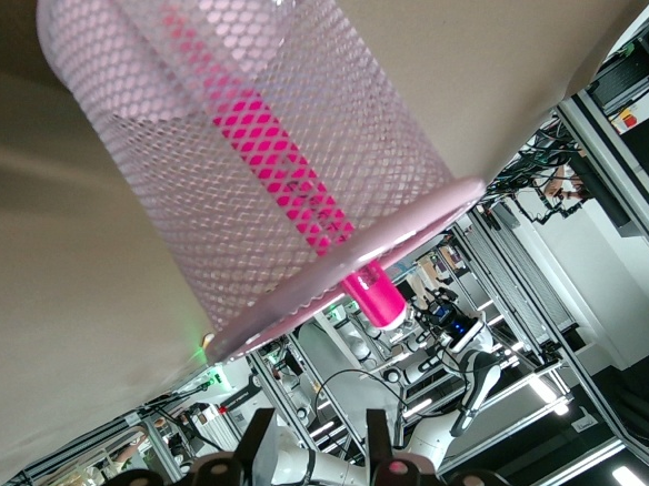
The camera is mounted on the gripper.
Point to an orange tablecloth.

Not found.

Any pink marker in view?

Yep.

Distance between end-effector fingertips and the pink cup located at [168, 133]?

Roughly 4.7 in.

